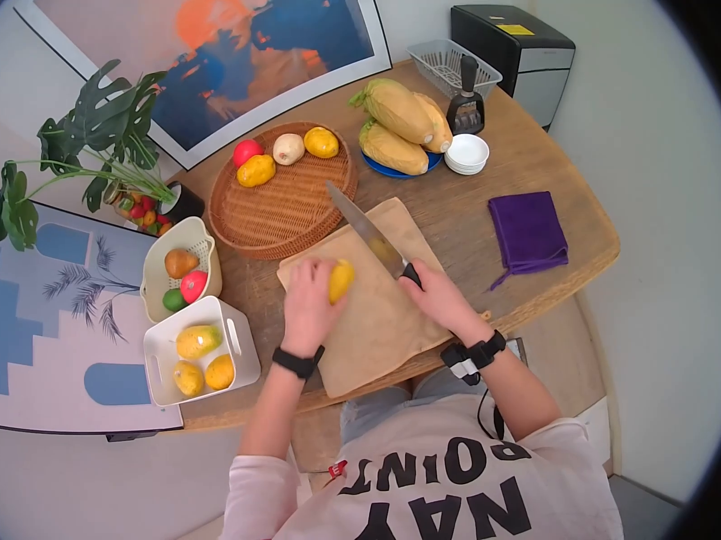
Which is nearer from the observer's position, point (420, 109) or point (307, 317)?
point (307, 317)

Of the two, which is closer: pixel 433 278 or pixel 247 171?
pixel 433 278

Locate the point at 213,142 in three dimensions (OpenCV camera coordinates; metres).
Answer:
(-0.432, -0.392, 0.688)

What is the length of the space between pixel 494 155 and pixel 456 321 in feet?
1.32

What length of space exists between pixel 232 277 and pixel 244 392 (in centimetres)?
24.7

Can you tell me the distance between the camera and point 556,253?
1.377ft

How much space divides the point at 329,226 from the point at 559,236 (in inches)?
17.65

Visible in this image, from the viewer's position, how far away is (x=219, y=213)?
23.80 inches

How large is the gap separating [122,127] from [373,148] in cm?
44.7

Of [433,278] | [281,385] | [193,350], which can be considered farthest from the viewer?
[193,350]

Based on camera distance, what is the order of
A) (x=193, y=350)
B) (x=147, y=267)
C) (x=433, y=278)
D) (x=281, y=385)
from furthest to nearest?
(x=147, y=267) → (x=193, y=350) → (x=433, y=278) → (x=281, y=385)

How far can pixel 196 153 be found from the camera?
67.9 cm

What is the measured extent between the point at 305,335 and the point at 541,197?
50.5cm

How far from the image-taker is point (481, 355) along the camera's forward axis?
33.6 centimetres

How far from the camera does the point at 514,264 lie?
445 millimetres

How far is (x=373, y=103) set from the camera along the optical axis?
1.411 feet

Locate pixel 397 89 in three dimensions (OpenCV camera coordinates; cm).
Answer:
(7.4, -32.0, 41.4)

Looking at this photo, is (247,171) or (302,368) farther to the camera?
(247,171)

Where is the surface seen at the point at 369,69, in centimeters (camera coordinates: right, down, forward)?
(4.3, -58.5, 65.4)

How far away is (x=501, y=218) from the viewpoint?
469 millimetres

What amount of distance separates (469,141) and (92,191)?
875mm

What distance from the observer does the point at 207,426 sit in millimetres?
448

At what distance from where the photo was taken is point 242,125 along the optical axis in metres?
0.69
